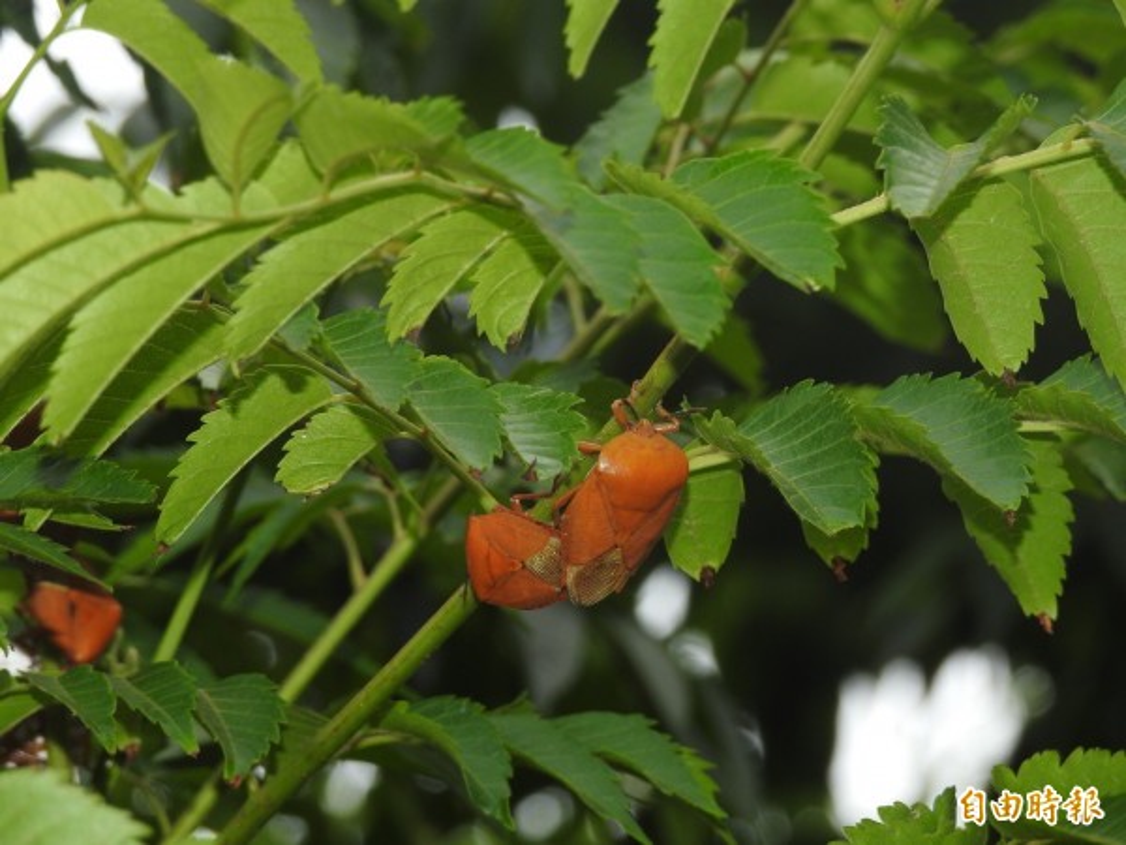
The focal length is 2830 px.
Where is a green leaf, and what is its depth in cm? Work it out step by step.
Pixel: (130, 323)
Edges: (44, 414), (267, 228)
Apparent size = sqrt((267 - 44)^2 + (414 - 228)^2) = 290 px
Real size ≈ 3.7 cm
Distance from the camera = focal length * real size / apparent size = 2830 * 3.7 / 290 = 36.1 cm
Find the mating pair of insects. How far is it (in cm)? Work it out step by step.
Pixel: (582, 524)
Edges: (479, 599), (684, 453)
Apparent size = sqrt((684 - 479)^2 + (599 - 453)^2) = 252 px
Real size ≈ 3.7 cm
Distance from the camera = focal length * real size / apparent size = 2830 * 3.7 / 252 = 41.6 cm
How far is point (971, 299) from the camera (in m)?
0.413
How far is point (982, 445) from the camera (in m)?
0.407
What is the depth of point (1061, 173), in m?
0.409
